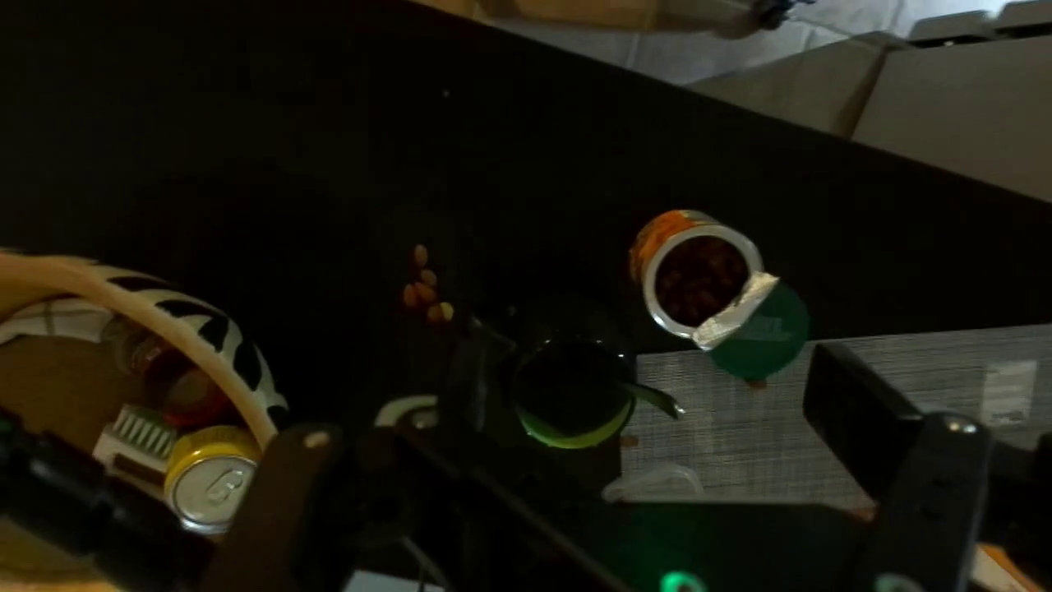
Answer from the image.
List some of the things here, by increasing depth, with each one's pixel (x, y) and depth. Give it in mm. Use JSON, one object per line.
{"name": "yellow can", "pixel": [210, 469], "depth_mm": 359}
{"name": "open nut can", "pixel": [663, 256], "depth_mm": 428}
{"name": "round wooden basket", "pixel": [70, 389], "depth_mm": 437}
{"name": "green plastic lid", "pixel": [772, 337], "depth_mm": 511}
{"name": "gray woven placemat", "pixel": [741, 441], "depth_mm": 552}

